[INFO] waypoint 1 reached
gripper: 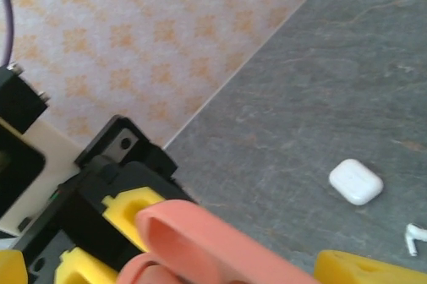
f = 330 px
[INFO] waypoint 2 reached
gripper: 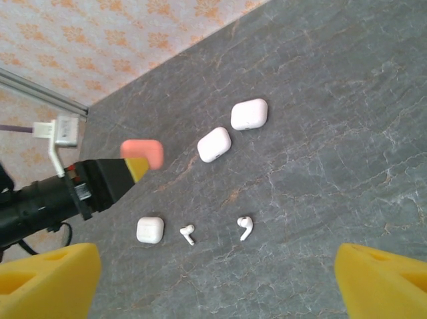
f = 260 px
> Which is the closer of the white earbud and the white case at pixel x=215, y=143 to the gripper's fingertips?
the white earbud
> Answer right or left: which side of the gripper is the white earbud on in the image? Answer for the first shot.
right
